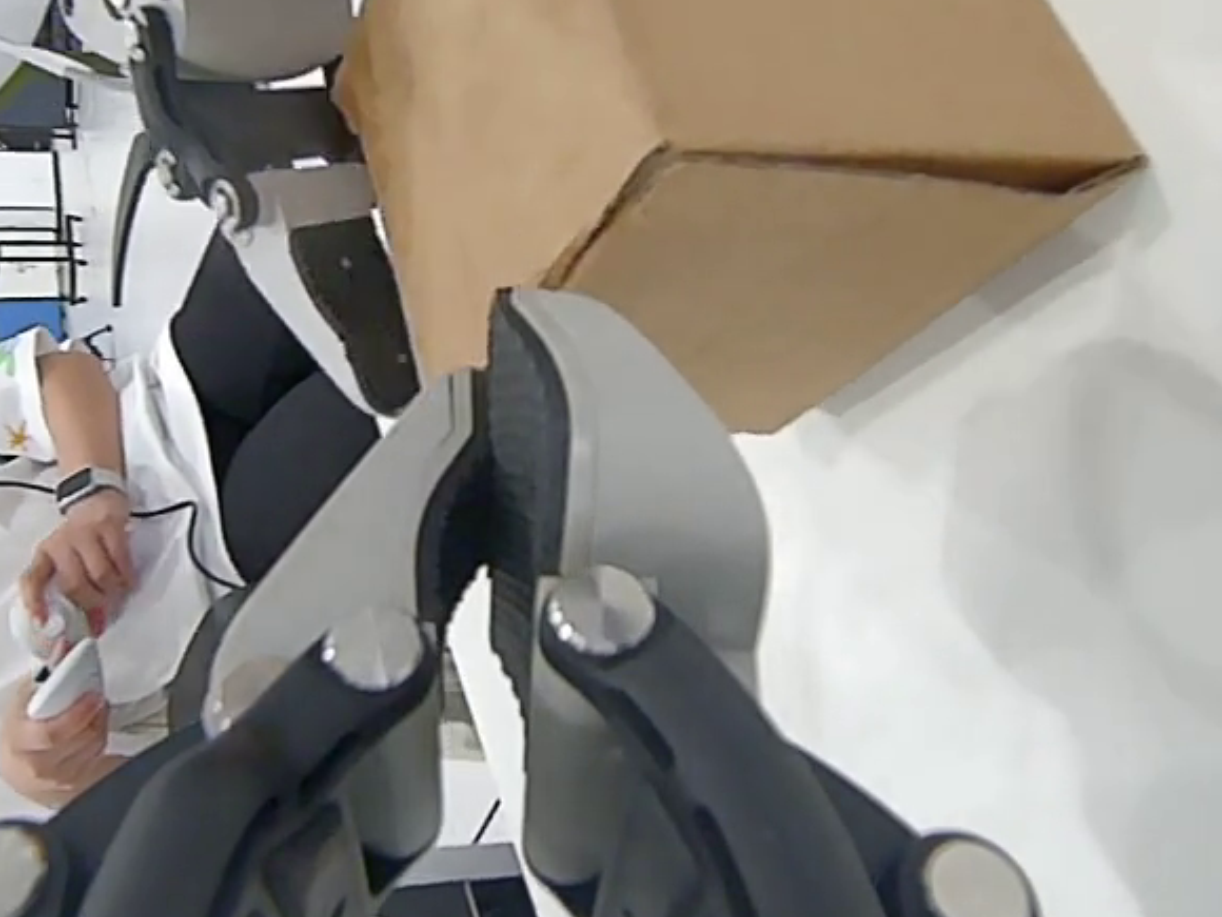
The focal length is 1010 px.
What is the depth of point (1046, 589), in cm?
15.4
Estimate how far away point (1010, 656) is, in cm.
16.1
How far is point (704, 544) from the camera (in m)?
0.09
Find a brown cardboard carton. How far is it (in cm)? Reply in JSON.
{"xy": [698, 45], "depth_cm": 11.3}
